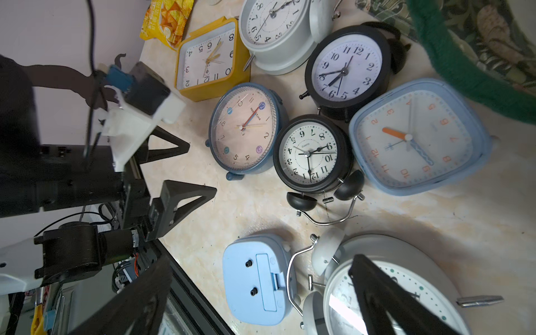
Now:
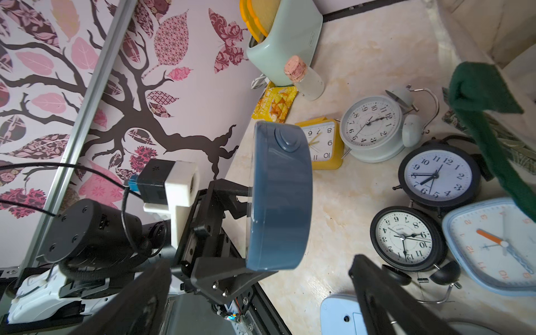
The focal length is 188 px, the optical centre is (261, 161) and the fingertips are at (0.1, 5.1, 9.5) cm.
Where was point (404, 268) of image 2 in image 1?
[309, 190]
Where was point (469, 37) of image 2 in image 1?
out of view
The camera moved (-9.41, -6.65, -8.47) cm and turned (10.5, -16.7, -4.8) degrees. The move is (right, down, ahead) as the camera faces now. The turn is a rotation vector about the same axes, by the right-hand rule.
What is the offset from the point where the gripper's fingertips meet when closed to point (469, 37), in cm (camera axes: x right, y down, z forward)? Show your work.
Same point in image 1: out of view, so can't triangulate
Depth by eye ~ 14.3 cm
Right of the camera ~ 16.0 cm
Down from the camera ~ -8.8 cm
From the fingertips = (right, down, depth) - fingertips = (16.0, -8.8, 14.3) - (0.1, 5.1, 9.5) = (15.9, -13.9, 4.8) cm
Between the fingers? no
